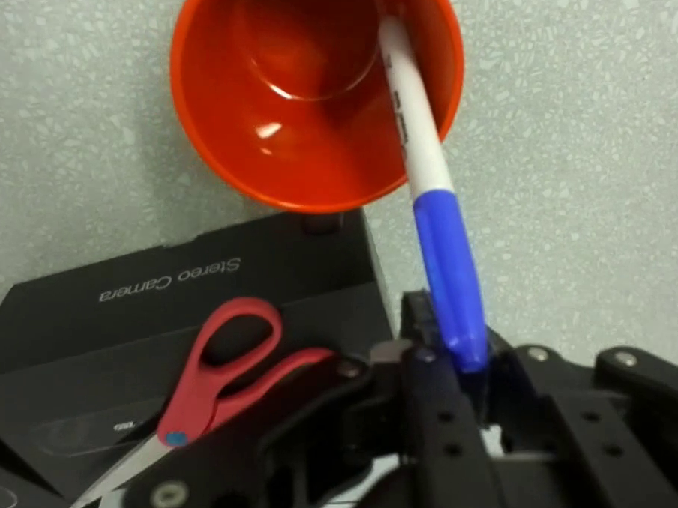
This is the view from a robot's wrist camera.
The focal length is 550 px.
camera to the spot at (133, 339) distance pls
24.3 cm.

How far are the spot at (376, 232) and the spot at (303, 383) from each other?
19.6 cm.

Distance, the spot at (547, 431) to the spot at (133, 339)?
19.5 cm.

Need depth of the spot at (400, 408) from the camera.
12.0 cm.

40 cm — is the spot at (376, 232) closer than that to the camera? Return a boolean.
True

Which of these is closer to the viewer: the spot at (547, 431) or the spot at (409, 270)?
The spot at (547, 431).

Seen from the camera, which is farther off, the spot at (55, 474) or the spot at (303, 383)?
The spot at (55, 474).

